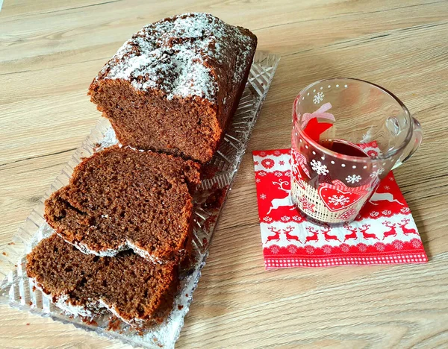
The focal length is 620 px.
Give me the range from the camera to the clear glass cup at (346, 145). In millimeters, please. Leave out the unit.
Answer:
450
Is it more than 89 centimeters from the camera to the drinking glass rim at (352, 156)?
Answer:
No
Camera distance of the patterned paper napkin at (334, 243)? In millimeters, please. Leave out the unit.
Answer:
438
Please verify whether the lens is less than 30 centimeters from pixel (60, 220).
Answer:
No
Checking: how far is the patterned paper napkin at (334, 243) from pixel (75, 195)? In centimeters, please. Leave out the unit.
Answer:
18.9
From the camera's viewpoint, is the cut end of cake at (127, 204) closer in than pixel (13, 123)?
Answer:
Yes
